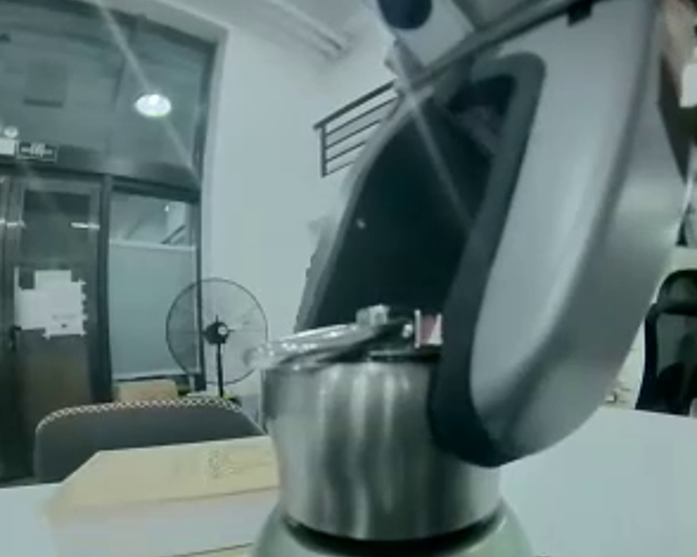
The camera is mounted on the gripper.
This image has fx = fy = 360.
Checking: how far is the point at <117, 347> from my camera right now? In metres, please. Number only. 2.86
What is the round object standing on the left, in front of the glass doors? A standing fan
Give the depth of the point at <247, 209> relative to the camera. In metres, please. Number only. 3.72
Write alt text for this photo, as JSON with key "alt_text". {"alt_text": "Close view of a gray and black robotic gripper beside a shiny metal container on a white table, in a room with glass doors."}
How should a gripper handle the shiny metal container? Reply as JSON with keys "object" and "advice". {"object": "shiny metal container", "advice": "Grip the smooth sides firmly but gently, and keep it upright so nothing on top slides off."}
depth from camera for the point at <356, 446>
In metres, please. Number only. 0.06
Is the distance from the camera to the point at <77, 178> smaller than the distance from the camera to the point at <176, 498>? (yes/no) no
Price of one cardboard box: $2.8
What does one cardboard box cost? $2.8
